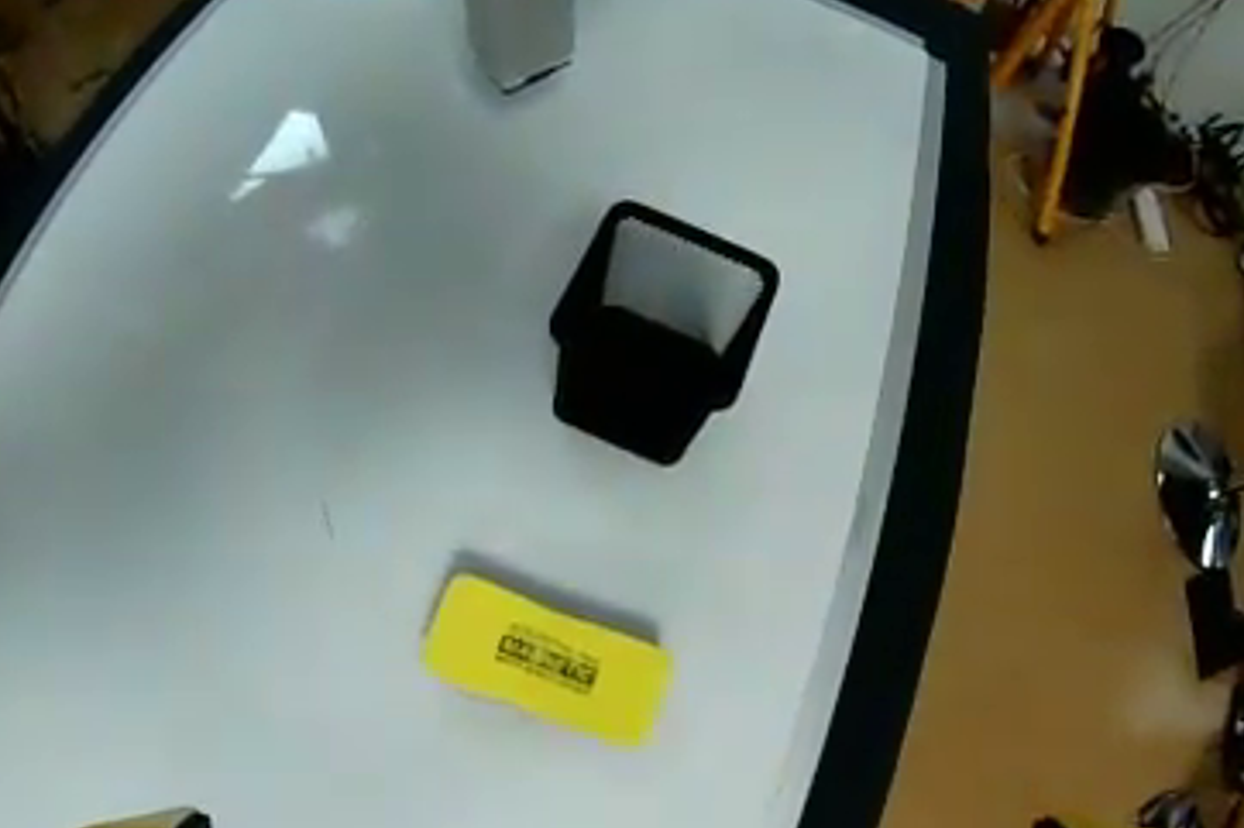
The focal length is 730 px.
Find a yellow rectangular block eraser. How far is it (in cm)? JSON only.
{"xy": [592, 678], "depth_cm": 31.8}
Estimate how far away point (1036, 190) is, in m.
1.472
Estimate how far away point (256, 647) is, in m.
0.327
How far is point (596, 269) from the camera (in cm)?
29.8
